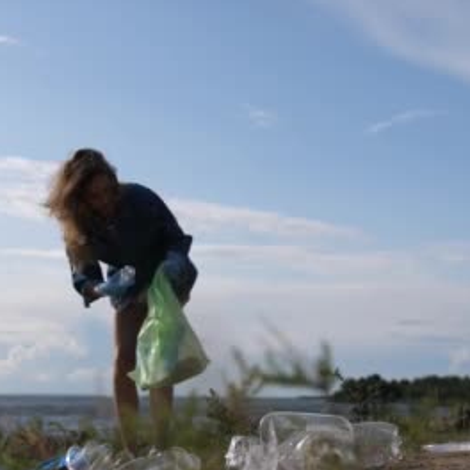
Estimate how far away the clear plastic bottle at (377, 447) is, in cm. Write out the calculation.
Edges: (353, 444), (401, 444)
Physical size ≈ 24.9 cm
Size in pixels = 401 - 353 = 48 px
Focal length ≈ 980 px
Depth = focal length × physical size / size in pixels = 980 × 24.9 / 48 = 508.4 cm
